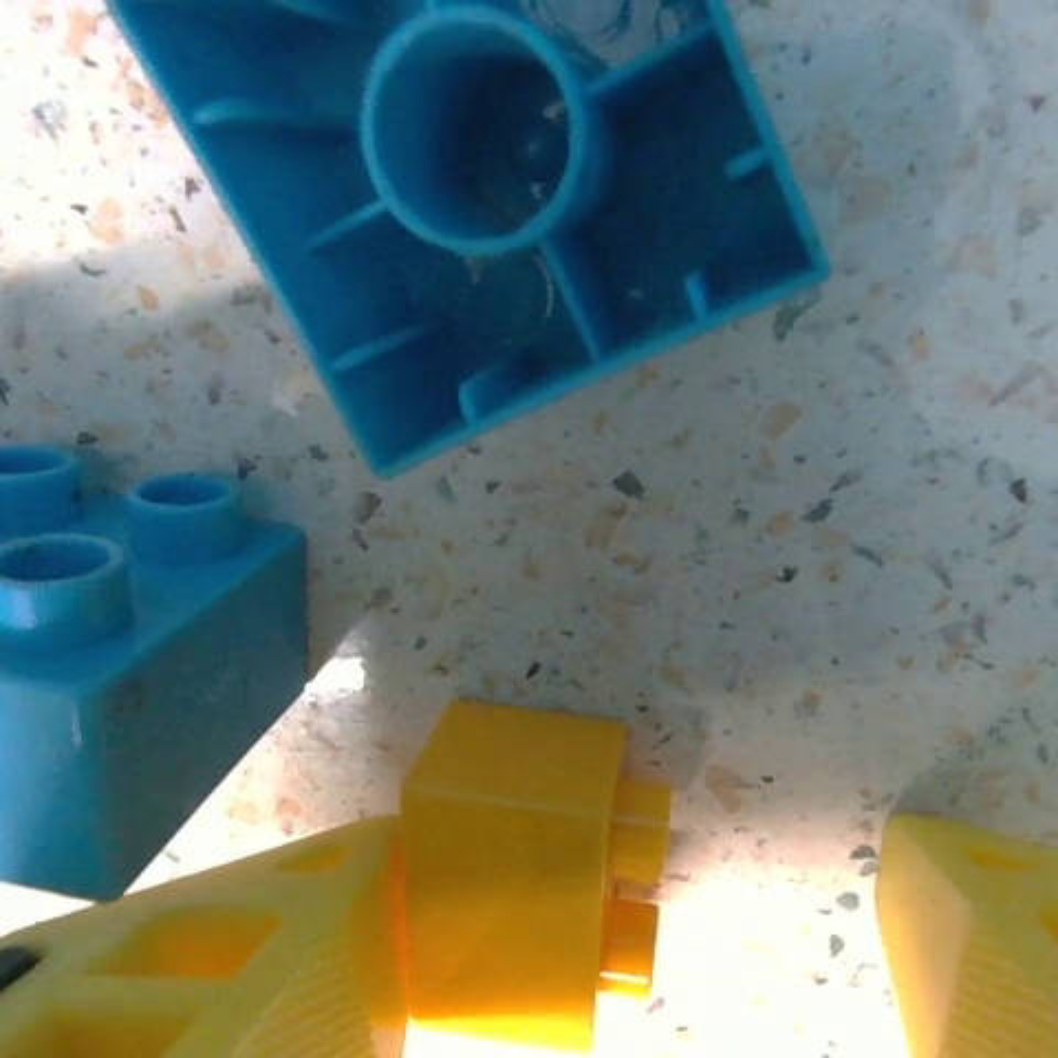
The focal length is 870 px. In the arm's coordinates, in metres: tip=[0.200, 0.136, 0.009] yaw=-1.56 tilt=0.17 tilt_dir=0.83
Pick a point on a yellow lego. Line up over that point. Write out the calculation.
Yellow lego: pixel (514, 893)
Spot straight below the gripper: (650, 858)
Gap right in the picture: about -0.012 m
Gap up in the picture: about 0.006 m, ignoring height (the point only appears below the landing spot because of the viewpoint)
Picture right, in the arm's axes = (cos(yaw), sin(yaw)) = (cos(-1.56), sin(-1.56)) = (0.011, -1.000)
Picture up, in the arm's axes = (-sin(yaw), cos(yaw)) = (1.000, 0.011)
Move = gap right * picture right + gap up * picture up = -0.012 * (0.011, -1.000) + 0.006 * (1.000, 0.011) = (0.006, 0.012) m
New position = tip + move = (0.200, 0.136) + (0.006, 0.012) = (0.206, 0.148) m
Length of the move = sqrt(0.006^2 + 0.012^2) = 0.013 m
Lined up before moving (within 0.02 m)? 0.013 < 0.02, so yes
